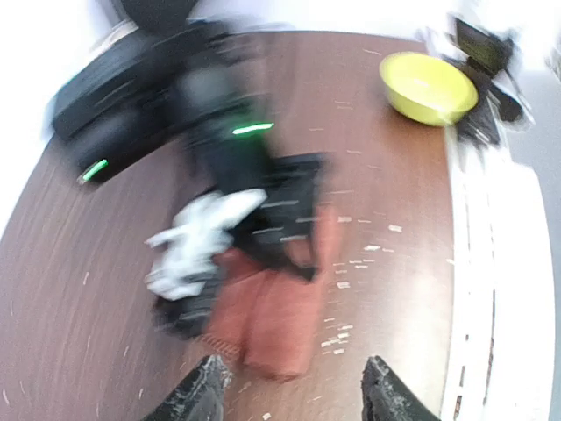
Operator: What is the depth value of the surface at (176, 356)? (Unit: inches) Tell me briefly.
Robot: It's 10.1 inches away.
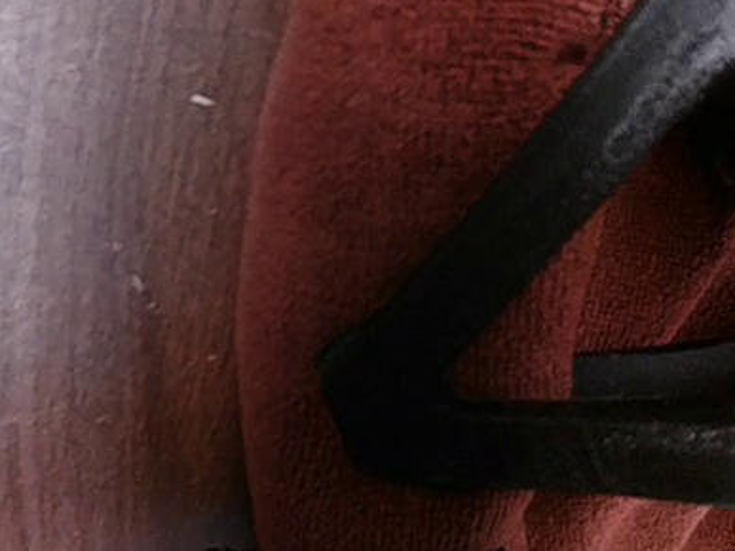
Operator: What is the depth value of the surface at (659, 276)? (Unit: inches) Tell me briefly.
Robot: It's 3.8 inches away.
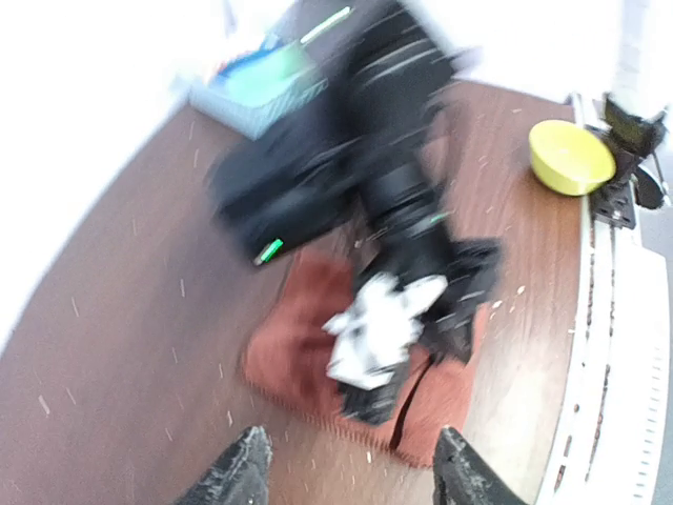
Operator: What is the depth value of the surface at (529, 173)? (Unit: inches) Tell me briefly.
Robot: It's 16.2 inches away.
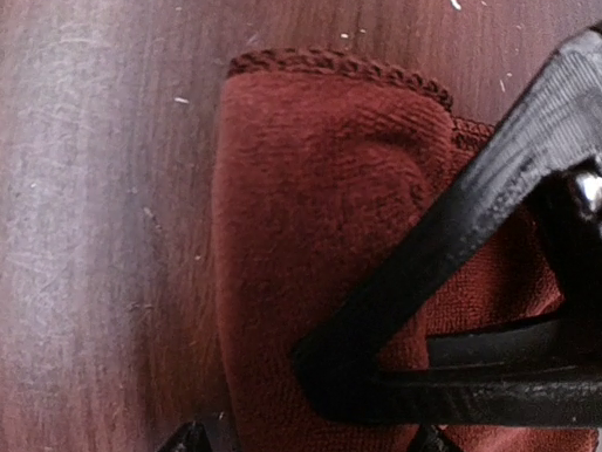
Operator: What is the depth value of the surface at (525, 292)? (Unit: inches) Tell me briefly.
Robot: It's 4.5 inches away.
